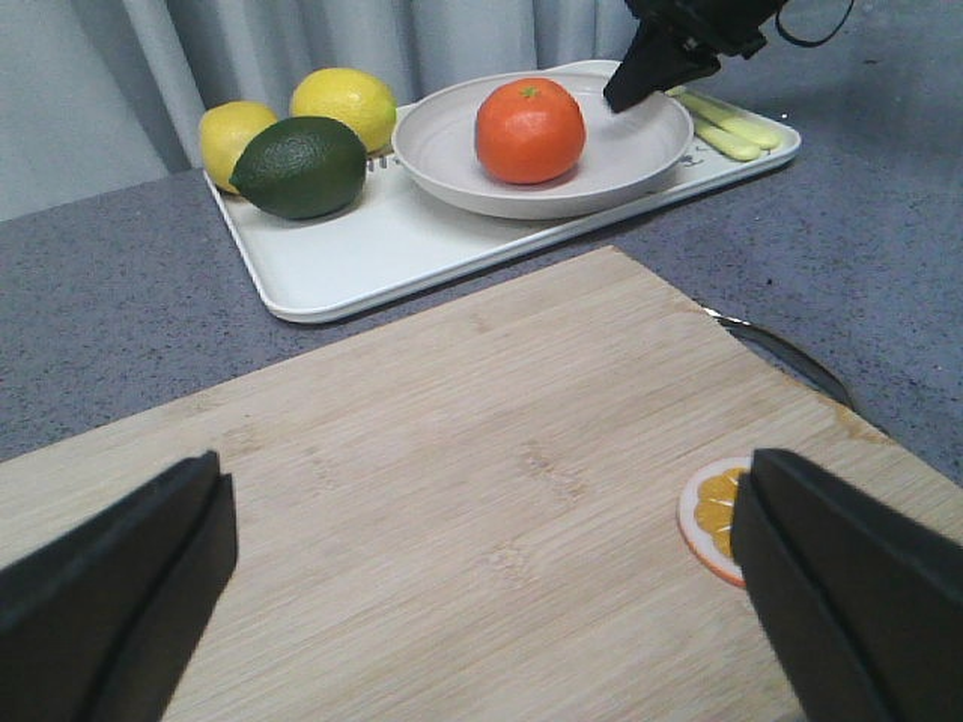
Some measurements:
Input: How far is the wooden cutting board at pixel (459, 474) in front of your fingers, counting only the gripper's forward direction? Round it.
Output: ~15 cm
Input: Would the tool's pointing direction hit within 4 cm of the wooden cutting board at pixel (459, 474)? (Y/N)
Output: N
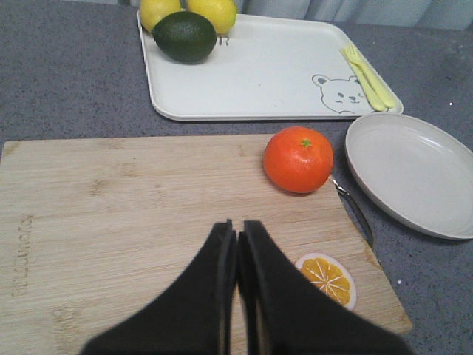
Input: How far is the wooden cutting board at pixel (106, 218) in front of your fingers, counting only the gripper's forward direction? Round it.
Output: ~18 cm
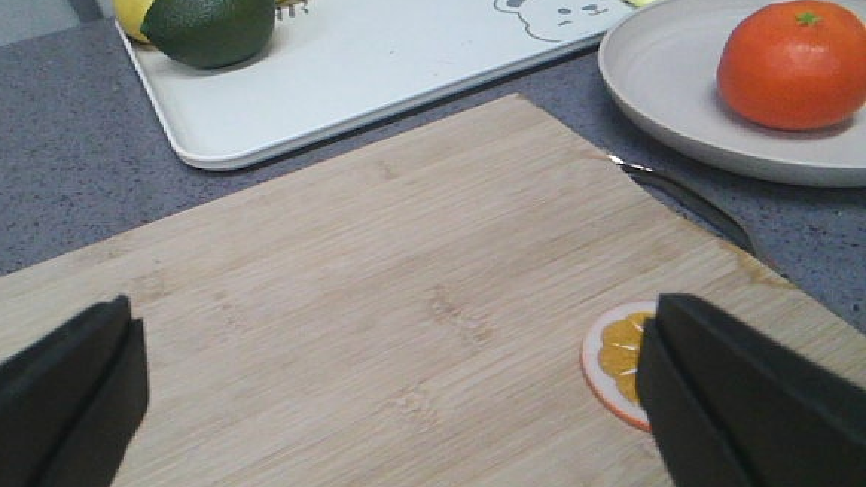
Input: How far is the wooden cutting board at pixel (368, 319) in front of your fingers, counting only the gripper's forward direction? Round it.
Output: ~15 cm
